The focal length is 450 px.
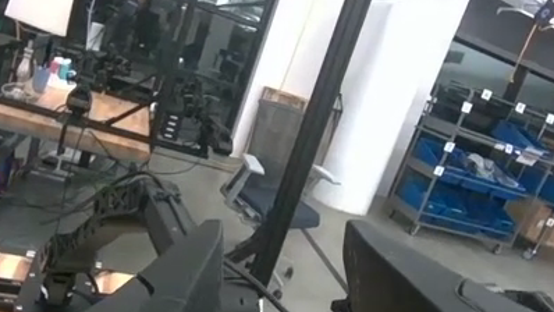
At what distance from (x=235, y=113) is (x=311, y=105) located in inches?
163.02

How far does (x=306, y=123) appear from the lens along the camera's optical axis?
807 mm

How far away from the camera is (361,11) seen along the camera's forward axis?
770 millimetres

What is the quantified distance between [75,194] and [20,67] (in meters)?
1.074

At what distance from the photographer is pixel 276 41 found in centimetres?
466.8

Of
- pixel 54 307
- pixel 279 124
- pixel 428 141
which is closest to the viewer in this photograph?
pixel 54 307

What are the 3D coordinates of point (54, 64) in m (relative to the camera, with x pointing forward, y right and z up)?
(2.405, -1.218, 0.500)

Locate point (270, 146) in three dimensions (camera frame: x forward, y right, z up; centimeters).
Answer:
(336.4, -5.0, 6.6)

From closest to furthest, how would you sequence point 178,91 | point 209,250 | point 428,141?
point 209,250, point 178,91, point 428,141

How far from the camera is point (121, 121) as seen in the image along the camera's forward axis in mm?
2161

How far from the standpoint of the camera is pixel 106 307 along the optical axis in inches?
2.44

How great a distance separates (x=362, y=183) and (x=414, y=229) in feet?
2.461

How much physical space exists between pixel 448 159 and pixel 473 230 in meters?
0.874

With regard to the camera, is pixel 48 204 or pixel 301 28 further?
pixel 301 28

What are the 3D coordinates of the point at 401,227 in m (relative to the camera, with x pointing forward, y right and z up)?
(4.850, 1.313, -0.761)

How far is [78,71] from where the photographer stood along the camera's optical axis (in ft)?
8.220

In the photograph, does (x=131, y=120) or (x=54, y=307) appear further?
(x=131, y=120)

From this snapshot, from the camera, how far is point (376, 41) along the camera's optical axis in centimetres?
445.8

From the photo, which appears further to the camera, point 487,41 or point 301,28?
point 487,41

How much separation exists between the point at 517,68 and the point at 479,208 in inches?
66.30

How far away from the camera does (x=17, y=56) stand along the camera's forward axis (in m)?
2.093

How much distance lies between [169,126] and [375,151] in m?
2.719

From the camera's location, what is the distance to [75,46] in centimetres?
263.0
